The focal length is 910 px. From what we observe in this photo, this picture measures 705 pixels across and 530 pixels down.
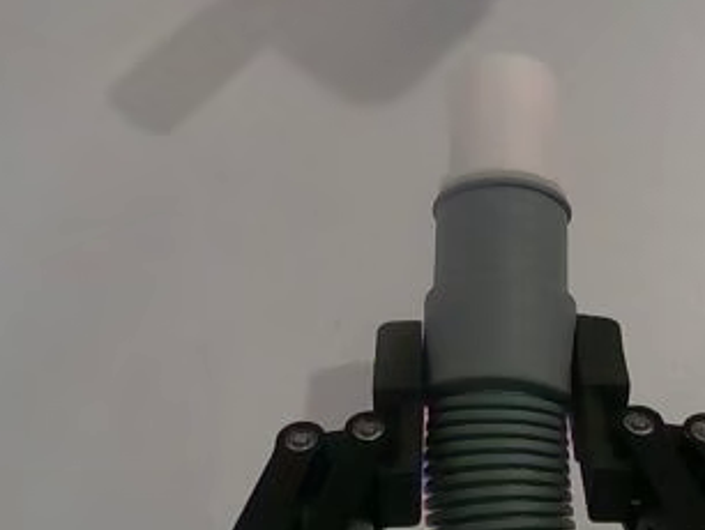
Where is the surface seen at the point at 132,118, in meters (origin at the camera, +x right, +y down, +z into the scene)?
(-0.064, -0.043, 0.277)

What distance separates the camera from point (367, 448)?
5.97 inches

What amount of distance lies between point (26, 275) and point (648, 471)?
0.182 m

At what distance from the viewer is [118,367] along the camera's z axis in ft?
0.805

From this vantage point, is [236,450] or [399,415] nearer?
[399,415]

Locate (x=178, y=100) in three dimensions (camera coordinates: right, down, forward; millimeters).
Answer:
(-51, -49, 279)

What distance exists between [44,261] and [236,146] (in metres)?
0.061

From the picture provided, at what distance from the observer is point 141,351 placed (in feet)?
0.809

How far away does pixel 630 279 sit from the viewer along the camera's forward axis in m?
0.237

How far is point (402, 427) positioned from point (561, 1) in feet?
0.565

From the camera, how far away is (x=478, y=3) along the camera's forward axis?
0.929ft

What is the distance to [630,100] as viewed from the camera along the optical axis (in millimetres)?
257

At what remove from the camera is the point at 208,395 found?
0.240m

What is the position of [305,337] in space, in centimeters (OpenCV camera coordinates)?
(-1.2, 1.9, 24.5)

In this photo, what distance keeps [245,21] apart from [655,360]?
16.2 centimetres

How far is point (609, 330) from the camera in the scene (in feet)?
0.544

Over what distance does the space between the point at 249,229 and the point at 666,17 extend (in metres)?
0.139

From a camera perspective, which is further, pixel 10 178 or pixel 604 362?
pixel 10 178

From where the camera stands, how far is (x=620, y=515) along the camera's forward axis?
15.0 centimetres

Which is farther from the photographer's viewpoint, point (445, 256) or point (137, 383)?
point (137, 383)

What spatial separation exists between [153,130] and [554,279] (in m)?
0.151
